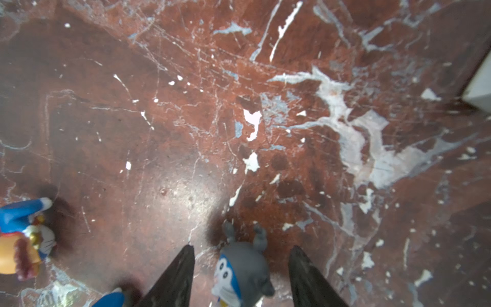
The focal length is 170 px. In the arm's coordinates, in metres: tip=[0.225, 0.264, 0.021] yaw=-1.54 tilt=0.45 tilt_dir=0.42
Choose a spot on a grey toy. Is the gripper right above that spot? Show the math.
Grey toy: at (244, 268)
Going straight down, the gripper lands at: (237, 253)
Error right in the picture ≈ 0.005 m
Error up in the picture ≈ -0.003 m
Picture right, in the arm's axes = (cos(yaw), sin(yaw)) = (cos(-1.54), sin(-1.54)) = (0.031, -1.000)
Picture up, in the arm's axes = (-sin(yaw), cos(yaw)) = (1.000, 0.031)
Move = error right × picture right + error up × picture up = 0.005 × (0.031, -1.000) + (-0.003) × (1.000, 0.031) = (-0.003, -0.005) m
Target = tip + move = (0.225, 0.264) + (-0.003, -0.005) = (0.222, 0.259) m
Length of the move = √((-0.003)² + (-0.005)²) = 0.006 m
Lined up (within 0.02 m)? 0.006 < 0.02, so yes
